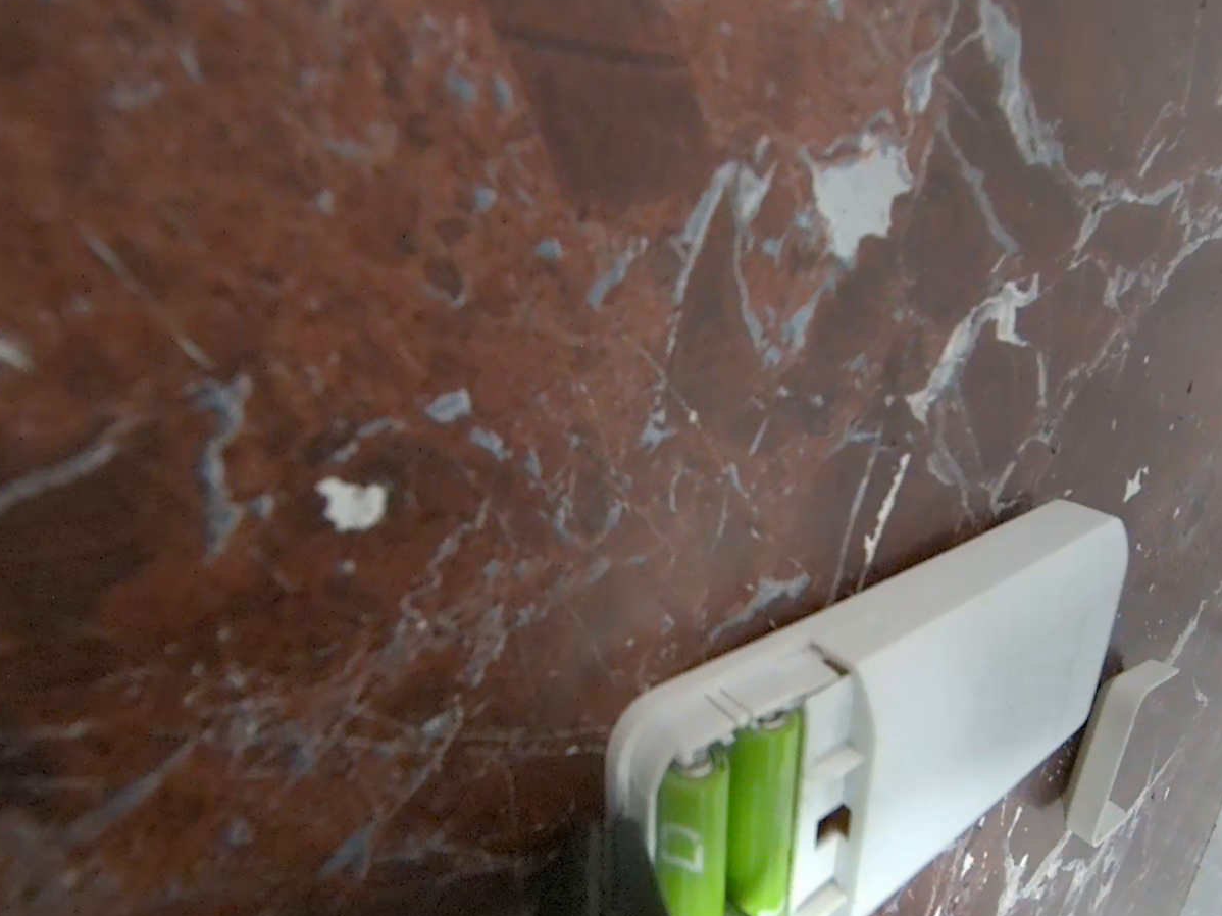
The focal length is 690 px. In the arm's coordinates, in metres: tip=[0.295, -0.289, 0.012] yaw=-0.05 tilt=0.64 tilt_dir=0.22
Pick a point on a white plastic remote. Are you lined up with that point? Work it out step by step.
White plastic remote: pixel (974, 677)
Where the gripper would land if it went straight down: (581, 849)
Offset right in the picture ≈ 0.077 m
Offset up in the picture ≈ 0.005 m
Picture right, in the arm's axes = (cos(yaw), sin(yaw)) = (cos(-0.05), sin(-0.05)) = (0.999, -0.050)
Picture up, in the arm's axes = (-sin(yaw), cos(yaw)) = (0.050, 0.999)
Move = offset right × picture right + offset up × picture up = 0.077 × (0.999, -0.050) + 0.005 × (0.050, 0.999) = (0.077, 0.001) m
Goal = tip + move = (0.295, -0.289) + (0.077, 0.001) = (0.372, -0.288) m
Distance to move = √(0.077² + 0.001²) = 0.077 m
Lined up (within 0.02 m)? 0.077 ≥ 0.02, so no
